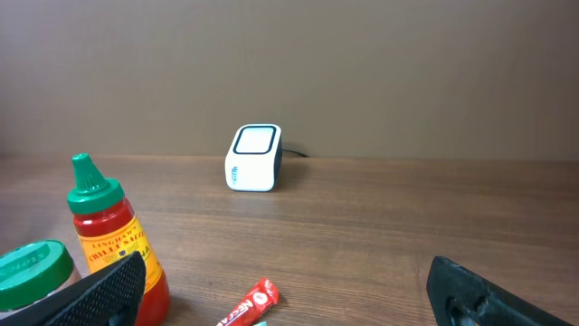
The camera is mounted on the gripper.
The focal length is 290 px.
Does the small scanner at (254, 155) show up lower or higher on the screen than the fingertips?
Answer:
In the 2D image, the small scanner at (254, 155) appears higher than the fingertips.
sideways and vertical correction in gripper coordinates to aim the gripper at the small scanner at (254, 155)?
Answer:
Move the gripper 5.9 centimetres left and 13.3 centimetres down.
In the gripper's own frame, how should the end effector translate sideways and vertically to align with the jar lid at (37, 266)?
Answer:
The sideways and vertical offset from the gripper's axis to the jar lid at (37, 266) is 22.6 centimetres left and 12.4 centimetres down.
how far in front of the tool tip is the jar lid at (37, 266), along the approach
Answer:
12.6 centimetres along the approach axis.
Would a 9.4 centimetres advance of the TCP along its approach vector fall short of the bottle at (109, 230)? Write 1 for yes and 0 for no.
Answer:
1
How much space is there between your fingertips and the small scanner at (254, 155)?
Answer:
Roughly 43.0 centimetres.
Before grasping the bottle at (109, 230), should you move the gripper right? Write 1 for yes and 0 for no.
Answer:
0
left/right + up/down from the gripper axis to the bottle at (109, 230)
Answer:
To line the gripper up with the bottle at (109, 230) in its own frame, it should move 14.6 centimetres left and 8.0 centimetres down.
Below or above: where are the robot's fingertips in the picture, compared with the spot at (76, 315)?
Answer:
In the picture, the robot's fingertips are above the spot at (76, 315).
